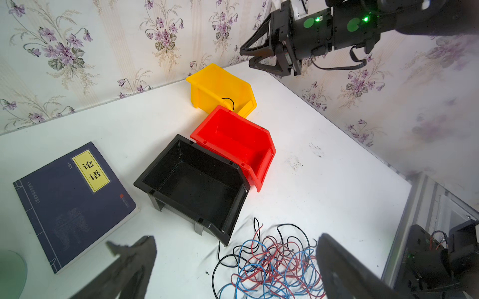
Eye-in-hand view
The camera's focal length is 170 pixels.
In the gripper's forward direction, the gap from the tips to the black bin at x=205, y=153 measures 9 in.
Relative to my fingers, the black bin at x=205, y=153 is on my left.
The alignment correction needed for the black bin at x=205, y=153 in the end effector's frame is 2 in left and 3 in down.
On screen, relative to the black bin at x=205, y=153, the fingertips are lower.
